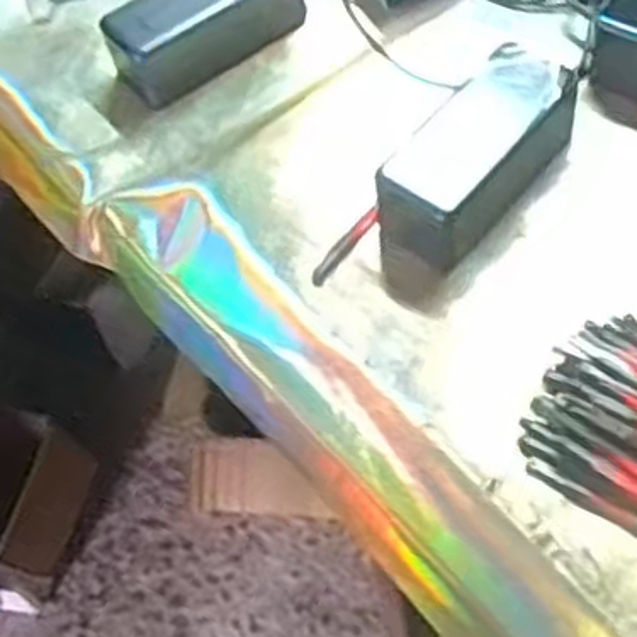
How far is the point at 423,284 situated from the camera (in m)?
0.571

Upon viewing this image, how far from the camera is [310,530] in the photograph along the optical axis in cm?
106.6

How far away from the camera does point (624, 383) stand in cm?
50.9

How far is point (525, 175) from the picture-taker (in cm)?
58.3

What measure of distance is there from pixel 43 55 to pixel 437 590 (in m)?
0.436

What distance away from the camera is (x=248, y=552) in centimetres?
107.2

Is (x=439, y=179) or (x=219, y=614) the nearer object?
(x=439, y=179)

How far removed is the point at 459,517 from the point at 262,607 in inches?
22.17

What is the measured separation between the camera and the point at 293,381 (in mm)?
576

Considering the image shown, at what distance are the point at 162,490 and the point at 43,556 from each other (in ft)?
0.419

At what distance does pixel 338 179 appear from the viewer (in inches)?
24.03

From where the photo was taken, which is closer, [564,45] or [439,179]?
[439,179]

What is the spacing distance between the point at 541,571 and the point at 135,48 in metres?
0.388

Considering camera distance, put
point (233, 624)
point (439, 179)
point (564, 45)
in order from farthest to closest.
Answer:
1. point (233, 624)
2. point (564, 45)
3. point (439, 179)

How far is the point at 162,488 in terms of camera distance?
112.7cm

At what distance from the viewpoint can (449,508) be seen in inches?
20.55

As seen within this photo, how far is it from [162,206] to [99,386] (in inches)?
19.95

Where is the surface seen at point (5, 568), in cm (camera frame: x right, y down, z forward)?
(-27.8, 22.0, 102.0)

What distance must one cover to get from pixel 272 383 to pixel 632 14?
297 millimetres

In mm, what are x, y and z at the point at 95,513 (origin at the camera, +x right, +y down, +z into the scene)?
(-220, 191, 1119)

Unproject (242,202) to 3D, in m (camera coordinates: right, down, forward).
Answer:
(-0.044, -0.068, 0.620)

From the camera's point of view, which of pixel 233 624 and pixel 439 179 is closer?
pixel 439 179

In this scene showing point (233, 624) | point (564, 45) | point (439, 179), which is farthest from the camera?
point (233, 624)
